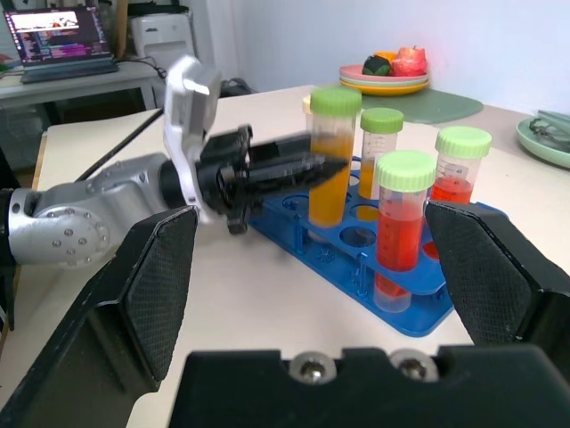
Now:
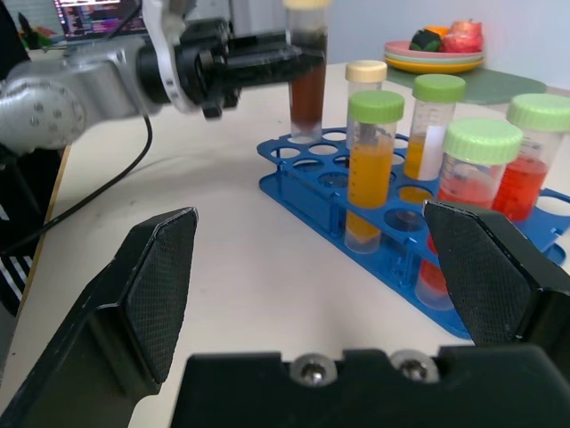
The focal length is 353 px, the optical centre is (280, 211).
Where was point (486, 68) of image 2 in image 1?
[432, 88]
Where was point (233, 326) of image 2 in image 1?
[212, 342]
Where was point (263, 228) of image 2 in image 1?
[234, 249]
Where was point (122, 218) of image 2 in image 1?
hidden
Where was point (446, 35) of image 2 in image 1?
[394, 60]
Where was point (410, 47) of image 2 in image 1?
[362, 71]
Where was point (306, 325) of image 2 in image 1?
[278, 335]
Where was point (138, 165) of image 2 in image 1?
hidden
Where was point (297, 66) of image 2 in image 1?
moved
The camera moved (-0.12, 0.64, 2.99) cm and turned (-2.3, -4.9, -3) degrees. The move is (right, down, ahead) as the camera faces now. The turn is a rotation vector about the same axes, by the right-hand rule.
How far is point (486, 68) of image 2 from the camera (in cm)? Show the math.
Match in image 1: (432, 88)
Lens distortion: small
With the camera's turn undone = (432, 88) rotated by (2.3, 4.9, 3) degrees = (479, 76)
Shift in y = 76 − 68 = 8 px, too small to triangulate
Estimated depth ≈ 68.4 cm
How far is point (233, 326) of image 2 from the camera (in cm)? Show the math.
Match in image 1: (212, 342)
Lens distortion: small
With the camera's turn undone = (212, 342) rotated by (2.3, 4.9, 3) degrees = (237, 322)
Shift in x = 237 − 233 = 4 px, too small to triangulate
Estimated depth ≈ 22.7 cm
